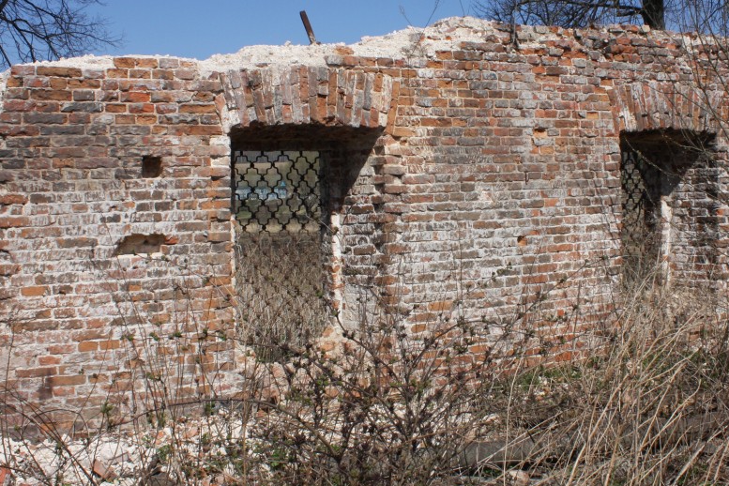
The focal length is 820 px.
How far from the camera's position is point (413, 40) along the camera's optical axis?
227 inches

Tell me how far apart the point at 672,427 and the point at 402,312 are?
2.14m

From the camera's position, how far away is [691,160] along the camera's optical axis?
23.2 feet

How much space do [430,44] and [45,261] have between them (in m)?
2.88

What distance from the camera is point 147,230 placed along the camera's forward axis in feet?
16.5

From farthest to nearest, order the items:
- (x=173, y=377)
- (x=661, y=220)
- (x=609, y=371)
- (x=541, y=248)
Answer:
(x=661, y=220)
(x=541, y=248)
(x=173, y=377)
(x=609, y=371)

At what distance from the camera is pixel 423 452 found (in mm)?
3509

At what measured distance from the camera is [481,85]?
587 centimetres

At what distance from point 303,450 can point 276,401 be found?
650 mm

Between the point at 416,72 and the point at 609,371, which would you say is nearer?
the point at 609,371

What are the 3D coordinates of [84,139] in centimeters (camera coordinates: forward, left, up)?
(489, 164, 61)

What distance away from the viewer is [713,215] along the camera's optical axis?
6.96 meters

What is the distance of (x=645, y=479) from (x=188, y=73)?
136 inches

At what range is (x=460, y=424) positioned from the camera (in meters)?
3.65

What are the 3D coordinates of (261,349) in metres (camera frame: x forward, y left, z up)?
(4.52, 0.56, -0.57)

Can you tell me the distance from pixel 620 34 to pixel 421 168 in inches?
83.2

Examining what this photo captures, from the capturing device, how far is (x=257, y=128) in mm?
5443

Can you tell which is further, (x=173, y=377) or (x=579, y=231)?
(x=579, y=231)

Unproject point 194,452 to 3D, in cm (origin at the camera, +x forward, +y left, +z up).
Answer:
(435, 87, -108)

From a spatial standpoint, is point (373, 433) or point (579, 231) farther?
point (579, 231)

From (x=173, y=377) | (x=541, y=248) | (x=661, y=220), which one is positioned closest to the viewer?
(x=173, y=377)

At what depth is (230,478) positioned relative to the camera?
332 cm

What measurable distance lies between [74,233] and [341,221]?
1899 mm
